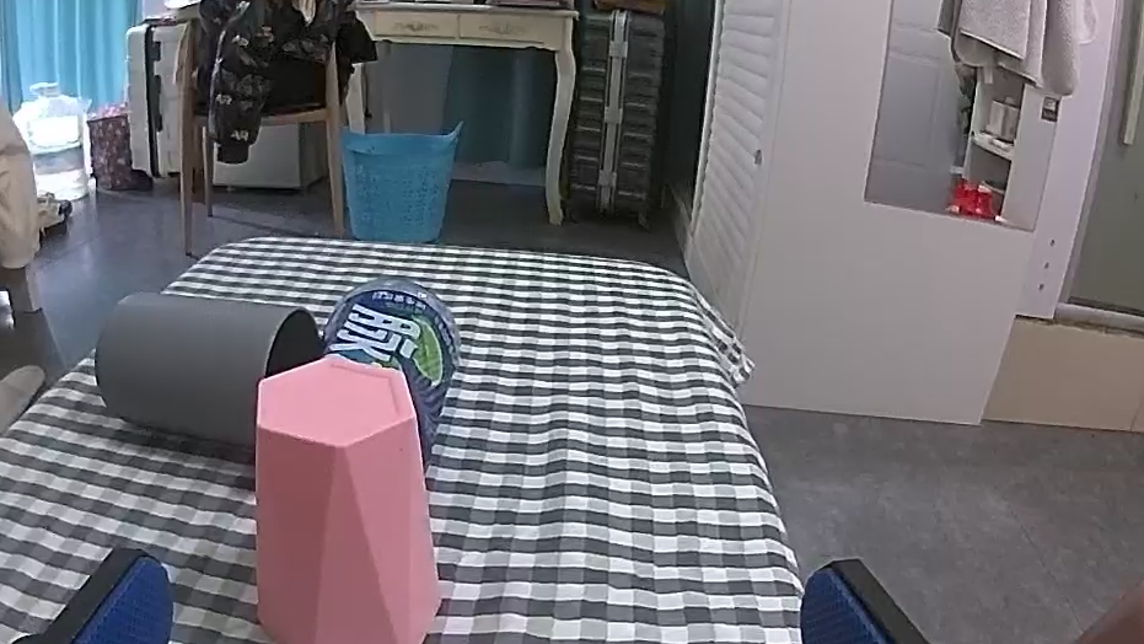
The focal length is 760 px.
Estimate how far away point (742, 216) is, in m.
1.436
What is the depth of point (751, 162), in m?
1.385
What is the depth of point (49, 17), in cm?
296.4
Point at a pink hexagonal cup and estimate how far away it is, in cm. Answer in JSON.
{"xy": [343, 498], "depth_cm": 21.5}
